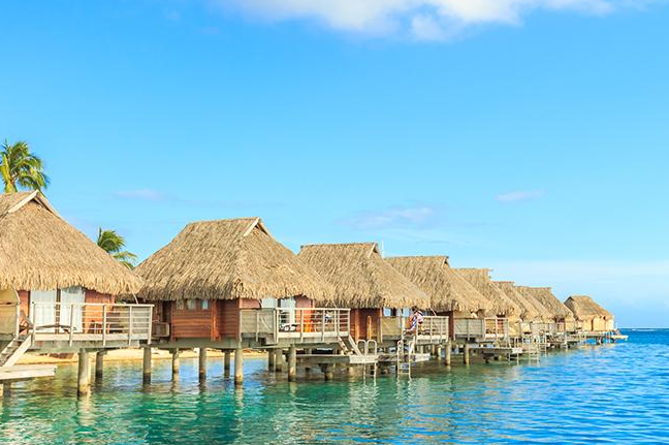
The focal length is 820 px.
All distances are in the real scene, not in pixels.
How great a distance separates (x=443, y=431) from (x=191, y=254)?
629 inches

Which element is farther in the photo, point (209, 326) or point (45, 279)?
point (209, 326)

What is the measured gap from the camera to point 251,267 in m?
32.1

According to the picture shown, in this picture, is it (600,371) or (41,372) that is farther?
(600,371)

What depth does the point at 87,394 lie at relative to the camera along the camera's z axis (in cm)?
2842

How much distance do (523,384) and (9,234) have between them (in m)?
22.5

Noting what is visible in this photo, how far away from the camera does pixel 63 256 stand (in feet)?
90.7

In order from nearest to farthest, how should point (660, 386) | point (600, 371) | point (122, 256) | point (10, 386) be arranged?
1. point (10, 386)
2. point (660, 386)
3. point (600, 371)
4. point (122, 256)

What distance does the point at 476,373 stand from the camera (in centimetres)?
4347

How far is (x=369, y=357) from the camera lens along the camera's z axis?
35.1 m

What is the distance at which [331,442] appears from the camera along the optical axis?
1965cm

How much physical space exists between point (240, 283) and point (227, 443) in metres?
11.7

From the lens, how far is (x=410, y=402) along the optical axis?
2836 cm

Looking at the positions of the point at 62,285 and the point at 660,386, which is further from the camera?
the point at 660,386

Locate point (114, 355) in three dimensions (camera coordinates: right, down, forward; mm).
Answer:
(-13712, 8307, 52052)

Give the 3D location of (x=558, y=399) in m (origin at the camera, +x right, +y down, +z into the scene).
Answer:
(8.31, 6.57, 30.35)

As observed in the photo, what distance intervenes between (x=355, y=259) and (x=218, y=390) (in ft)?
38.9

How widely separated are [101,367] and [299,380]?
8635mm

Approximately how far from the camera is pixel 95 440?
1994cm

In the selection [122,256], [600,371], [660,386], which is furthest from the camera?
[122,256]

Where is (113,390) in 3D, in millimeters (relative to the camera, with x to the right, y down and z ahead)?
(-8555, 6518, 32353)

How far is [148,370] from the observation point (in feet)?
110

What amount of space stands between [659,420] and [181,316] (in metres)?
18.0
